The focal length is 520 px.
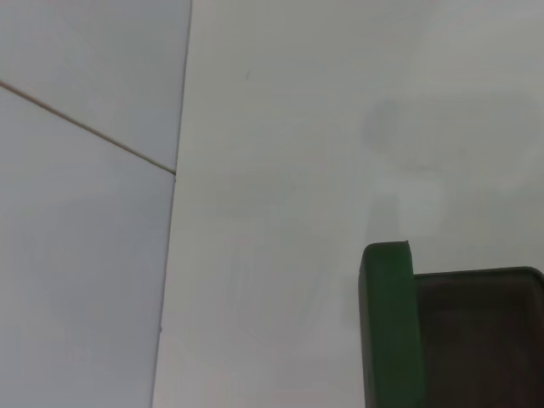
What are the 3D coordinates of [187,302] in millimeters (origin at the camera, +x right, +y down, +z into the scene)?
(-66, 80, 430)

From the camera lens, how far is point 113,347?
1.278 ft

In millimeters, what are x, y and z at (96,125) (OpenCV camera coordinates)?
(-134, -64, 411)

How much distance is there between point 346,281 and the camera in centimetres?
35.8

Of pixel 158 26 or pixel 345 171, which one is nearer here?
pixel 345 171

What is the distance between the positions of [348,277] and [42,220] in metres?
0.214

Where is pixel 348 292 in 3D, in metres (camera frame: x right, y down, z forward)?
(0.056, 0.059, 0.355)

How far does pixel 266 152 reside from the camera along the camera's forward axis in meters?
0.434

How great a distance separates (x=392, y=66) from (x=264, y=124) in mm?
115

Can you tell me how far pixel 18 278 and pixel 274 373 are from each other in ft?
0.602

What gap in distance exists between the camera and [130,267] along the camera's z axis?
0.415 meters

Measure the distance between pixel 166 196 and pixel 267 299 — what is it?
140 millimetres

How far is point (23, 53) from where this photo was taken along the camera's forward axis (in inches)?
14.51

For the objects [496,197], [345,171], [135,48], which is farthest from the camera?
[135,48]

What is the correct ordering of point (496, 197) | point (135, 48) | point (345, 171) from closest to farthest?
1. point (496, 197)
2. point (345, 171)
3. point (135, 48)

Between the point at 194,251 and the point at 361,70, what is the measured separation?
0.202m

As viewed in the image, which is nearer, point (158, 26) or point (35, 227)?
point (35, 227)

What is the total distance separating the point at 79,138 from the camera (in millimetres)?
395

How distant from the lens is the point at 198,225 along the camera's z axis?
0.450m

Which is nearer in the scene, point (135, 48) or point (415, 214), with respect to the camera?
point (415, 214)

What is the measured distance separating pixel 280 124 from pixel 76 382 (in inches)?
9.84

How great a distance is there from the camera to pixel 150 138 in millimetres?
458

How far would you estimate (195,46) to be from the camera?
20.86 inches
